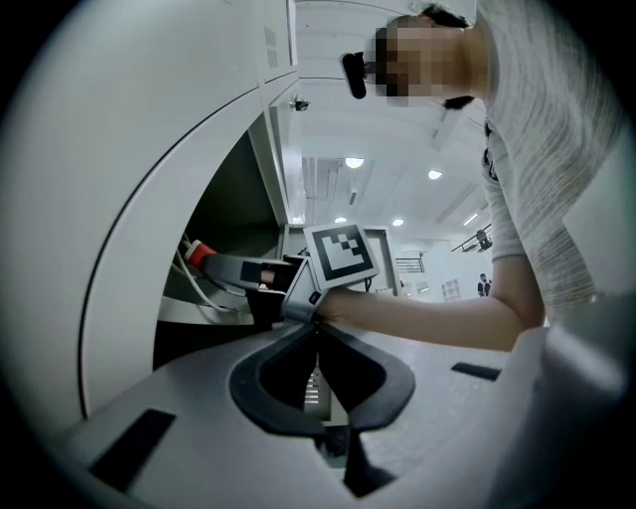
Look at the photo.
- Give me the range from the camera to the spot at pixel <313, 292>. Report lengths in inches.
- 5.1 inches.
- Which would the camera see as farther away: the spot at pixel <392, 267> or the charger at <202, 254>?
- The spot at pixel <392, 267>.
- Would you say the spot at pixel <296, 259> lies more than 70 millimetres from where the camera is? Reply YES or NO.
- YES.
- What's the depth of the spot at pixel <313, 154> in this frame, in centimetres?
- 139.1 centimetres.
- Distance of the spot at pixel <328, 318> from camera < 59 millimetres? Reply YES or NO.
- NO.
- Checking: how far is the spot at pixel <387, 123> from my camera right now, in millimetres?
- 1163 millimetres.
